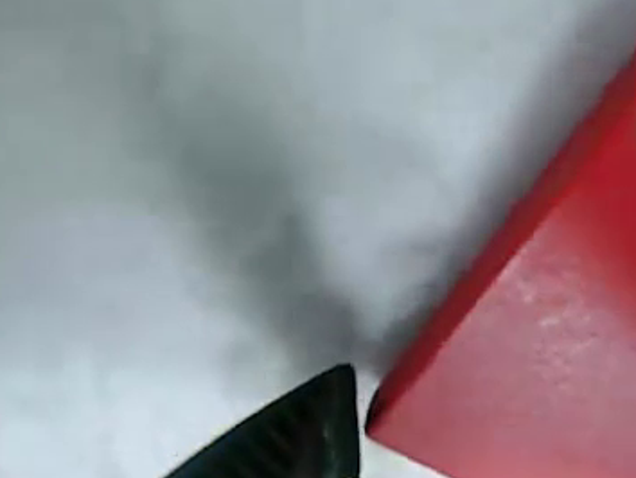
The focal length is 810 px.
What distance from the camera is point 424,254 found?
0.308 feet

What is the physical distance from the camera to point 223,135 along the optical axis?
9.1cm

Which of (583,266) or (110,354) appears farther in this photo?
(110,354)

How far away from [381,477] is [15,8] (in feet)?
0.26

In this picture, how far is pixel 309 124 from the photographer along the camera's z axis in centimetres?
8.7

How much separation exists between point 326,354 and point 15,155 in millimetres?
45

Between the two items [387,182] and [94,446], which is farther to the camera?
[94,446]

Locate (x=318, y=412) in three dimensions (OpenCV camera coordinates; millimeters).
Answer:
(0, 23, 106)

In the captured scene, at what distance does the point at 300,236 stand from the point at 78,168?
27mm

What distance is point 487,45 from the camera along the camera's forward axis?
0.08 metres

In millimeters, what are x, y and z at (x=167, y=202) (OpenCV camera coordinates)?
(-18, -4, 98)

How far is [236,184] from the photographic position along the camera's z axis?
9.4 centimetres

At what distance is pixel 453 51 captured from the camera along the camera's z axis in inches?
3.11

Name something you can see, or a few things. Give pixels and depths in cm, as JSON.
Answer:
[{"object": "red wooden triangle", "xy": [595, 374], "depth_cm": 9.0}]

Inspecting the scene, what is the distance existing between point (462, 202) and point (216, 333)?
40 millimetres

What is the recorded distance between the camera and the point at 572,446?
0.320ft

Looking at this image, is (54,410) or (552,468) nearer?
(552,468)

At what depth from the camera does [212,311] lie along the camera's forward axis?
10.7cm
